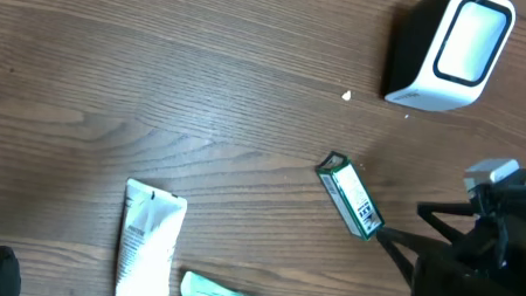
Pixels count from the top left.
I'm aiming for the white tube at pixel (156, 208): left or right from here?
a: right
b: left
b: left
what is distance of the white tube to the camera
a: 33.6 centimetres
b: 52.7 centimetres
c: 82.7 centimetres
a: 33.6 centimetres
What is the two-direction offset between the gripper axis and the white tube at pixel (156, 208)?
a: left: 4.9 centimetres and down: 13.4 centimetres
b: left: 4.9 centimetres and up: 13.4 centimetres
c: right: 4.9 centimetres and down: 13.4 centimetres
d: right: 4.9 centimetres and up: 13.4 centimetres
a: left: 4.9 centimetres and down: 13.4 centimetres
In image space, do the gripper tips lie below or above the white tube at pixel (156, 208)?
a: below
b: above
a: below
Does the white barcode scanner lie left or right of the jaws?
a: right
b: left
a: right
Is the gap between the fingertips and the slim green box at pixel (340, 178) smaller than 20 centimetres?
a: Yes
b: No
b: No
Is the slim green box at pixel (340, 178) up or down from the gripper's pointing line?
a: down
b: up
a: down
